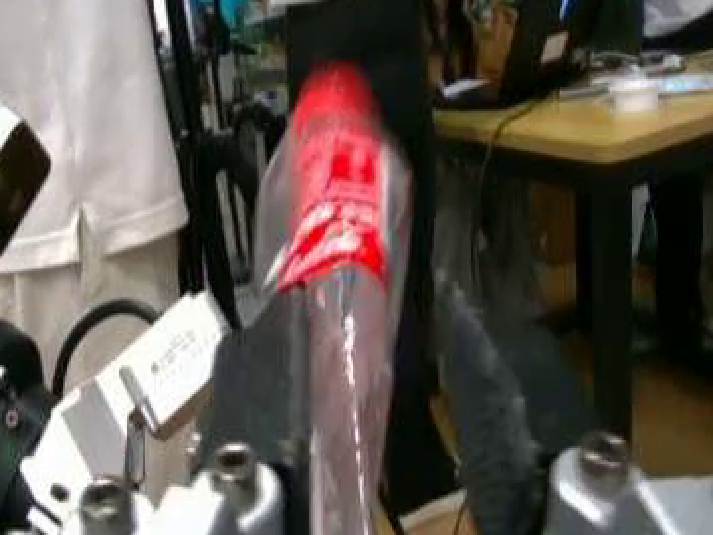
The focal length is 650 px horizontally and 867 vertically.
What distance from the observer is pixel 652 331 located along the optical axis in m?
2.078

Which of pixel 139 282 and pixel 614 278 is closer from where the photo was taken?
pixel 139 282

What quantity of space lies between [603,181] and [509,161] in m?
0.285

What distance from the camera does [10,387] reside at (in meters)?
0.220

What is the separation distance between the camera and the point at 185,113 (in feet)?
2.880

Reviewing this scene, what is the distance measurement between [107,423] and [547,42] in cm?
161.1

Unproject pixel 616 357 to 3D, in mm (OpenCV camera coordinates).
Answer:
(489, 130, 1253)

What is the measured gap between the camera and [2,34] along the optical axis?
2.117 ft

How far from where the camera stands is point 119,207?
684mm

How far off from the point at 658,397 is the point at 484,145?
3.025ft

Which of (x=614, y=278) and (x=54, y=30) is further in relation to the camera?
(x=614, y=278)

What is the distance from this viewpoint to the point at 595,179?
1191 mm

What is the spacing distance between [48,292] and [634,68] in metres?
1.468

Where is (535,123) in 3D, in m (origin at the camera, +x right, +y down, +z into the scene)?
(0.374, -0.224, 1.408)

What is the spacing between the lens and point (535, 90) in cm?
169.2

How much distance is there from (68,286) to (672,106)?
45.08 inches

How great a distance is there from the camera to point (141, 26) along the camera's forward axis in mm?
703

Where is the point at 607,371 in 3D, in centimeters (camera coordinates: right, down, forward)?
(47.2, 15.0, 125.5)

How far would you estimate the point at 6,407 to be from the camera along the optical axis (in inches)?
8.56

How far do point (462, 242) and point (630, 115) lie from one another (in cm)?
81.8
